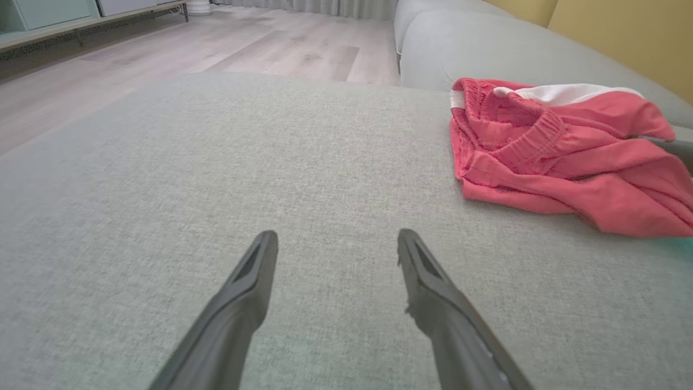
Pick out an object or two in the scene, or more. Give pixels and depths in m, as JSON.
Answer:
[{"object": "garment", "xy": [559, 159], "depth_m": 0.195}]

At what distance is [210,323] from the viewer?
0.211ft

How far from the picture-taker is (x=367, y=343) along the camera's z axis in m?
0.133

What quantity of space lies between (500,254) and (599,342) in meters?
0.060

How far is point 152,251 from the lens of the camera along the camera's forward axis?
161 millimetres

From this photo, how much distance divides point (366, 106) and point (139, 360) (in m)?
0.281

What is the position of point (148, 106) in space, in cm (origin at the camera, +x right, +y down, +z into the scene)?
(-20.7, -9.3, 31.3)

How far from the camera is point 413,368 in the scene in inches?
5.01

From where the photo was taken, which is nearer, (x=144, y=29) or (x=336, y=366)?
(x=336, y=366)

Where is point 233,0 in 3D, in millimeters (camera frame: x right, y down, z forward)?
(-1215, -2087, 3304)

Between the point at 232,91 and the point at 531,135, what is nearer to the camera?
the point at 531,135

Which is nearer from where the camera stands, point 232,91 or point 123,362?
point 123,362

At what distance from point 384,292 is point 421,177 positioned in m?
0.101

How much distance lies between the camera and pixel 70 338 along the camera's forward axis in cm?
12.5

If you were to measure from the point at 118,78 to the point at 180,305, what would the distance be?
65.79 inches

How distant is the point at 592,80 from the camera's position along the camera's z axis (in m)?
0.610

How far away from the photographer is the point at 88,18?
1599 millimetres

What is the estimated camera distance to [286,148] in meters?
0.244
